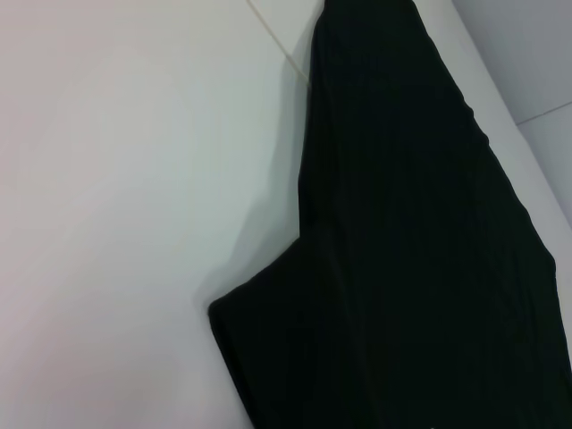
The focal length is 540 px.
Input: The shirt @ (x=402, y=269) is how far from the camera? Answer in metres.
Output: 0.340 metres
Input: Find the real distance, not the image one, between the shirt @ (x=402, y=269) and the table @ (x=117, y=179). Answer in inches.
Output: 8.4 inches
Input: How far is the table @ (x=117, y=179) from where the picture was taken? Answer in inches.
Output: 7.0 inches
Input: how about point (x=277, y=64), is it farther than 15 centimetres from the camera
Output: Yes
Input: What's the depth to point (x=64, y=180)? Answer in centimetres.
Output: 16.1 centimetres
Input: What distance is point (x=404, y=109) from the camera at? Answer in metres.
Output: 0.452 metres
